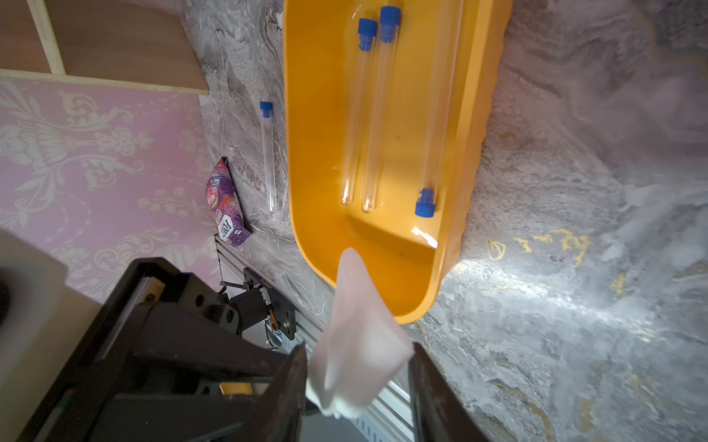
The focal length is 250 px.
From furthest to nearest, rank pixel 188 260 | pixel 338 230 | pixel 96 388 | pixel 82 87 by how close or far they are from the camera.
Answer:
pixel 188 260
pixel 82 87
pixel 338 230
pixel 96 388

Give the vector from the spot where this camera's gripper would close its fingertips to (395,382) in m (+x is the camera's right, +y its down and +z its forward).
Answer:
(0.048, 0.133, 0.199)

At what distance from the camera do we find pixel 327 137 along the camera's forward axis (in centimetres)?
25.7

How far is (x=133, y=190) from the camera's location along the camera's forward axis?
57.0 cm

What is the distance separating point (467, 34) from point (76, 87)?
0.69 meters

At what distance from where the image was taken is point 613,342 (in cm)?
14.8

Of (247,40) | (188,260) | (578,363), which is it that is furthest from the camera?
(188,260)

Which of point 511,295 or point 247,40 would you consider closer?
point 511,295

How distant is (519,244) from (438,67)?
0.13 m

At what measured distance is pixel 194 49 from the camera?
53.0 centimetres

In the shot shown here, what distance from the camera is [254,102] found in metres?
0.40

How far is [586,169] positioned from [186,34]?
2.407 ft

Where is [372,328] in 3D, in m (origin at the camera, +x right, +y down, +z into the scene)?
(0.006, 0.036, 0.086)

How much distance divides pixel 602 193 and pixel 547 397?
0.464 ft

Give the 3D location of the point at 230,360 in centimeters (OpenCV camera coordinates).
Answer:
(-5.2, 5.6, 10.4)

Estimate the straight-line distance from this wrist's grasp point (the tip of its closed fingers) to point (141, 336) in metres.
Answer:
0.09

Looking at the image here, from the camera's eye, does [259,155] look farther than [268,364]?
Yes

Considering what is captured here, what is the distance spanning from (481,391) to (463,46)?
25.7cm

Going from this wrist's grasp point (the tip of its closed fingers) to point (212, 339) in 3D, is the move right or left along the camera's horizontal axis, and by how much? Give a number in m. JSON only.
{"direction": "left", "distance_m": 0.061}

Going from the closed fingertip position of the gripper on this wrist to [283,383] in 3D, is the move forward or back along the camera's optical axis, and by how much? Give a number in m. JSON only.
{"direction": "back", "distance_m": 0.021}

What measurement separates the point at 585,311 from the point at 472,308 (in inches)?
2.81

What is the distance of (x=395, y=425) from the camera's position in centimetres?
31.0

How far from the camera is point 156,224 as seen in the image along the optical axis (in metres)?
0.61

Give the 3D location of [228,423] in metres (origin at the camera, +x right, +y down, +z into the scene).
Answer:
(-0.047, 0.071, 0.092)

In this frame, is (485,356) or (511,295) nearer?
(511,295)

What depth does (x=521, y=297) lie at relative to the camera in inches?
7.04

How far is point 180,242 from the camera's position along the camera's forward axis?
0.66m
